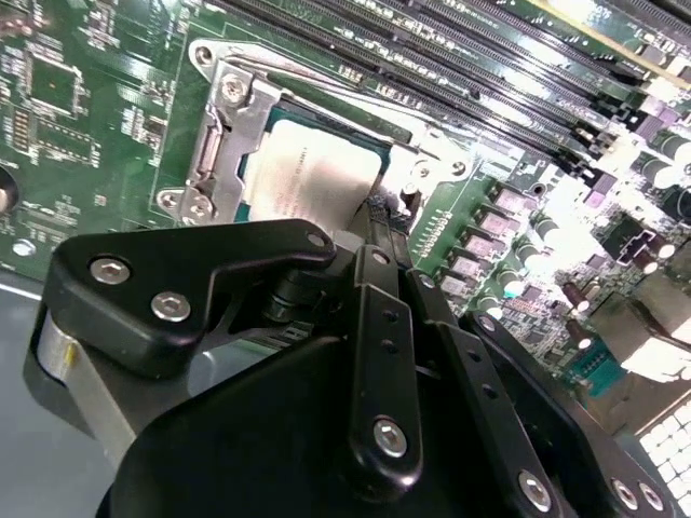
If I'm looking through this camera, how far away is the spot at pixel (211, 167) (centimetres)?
15.1cm
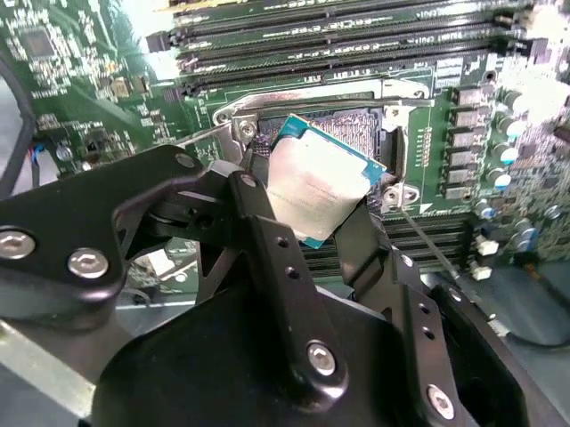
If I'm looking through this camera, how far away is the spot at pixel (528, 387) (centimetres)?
8.3cm
